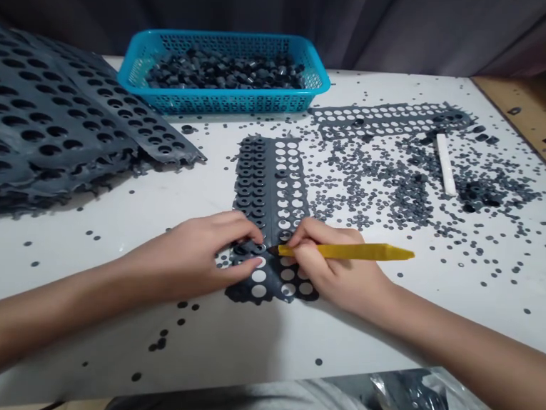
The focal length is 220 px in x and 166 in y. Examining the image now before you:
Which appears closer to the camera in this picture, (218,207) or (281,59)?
(218,207)

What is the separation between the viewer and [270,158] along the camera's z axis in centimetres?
30.4

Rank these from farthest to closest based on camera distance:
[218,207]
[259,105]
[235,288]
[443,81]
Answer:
[443,81], [259,105], [218,207], [235,288]

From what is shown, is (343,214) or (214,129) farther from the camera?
(214,129)

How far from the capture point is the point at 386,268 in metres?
0.247

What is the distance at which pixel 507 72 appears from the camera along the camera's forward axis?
1.345 ft

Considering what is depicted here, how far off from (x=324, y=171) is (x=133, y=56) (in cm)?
33.6

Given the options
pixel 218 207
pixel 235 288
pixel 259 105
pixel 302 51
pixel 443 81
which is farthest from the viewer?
pixel 443 81

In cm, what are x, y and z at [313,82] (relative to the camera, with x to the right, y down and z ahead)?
(6.4, -25.7, 32.7)

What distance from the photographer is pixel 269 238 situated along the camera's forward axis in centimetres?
25.0

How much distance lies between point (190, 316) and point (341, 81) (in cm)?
52.7

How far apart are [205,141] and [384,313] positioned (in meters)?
0.321

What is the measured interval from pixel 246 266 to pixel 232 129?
257mm

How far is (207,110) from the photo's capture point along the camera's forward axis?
0.327 m

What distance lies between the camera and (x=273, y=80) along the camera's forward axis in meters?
0.319

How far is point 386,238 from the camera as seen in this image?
0.260m

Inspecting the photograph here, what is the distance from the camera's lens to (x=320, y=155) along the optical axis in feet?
1.027

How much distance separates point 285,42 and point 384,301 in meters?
0.515

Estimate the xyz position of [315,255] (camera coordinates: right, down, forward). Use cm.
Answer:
(3.4, 5.3, 17.9)

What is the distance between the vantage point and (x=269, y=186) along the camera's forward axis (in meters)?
0.284

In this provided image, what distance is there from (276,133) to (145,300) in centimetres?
29.6

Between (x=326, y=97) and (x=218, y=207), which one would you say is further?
(x=326, y=97)

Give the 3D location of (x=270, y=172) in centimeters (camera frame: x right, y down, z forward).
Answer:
(-0.3, -5.8, 29.2)
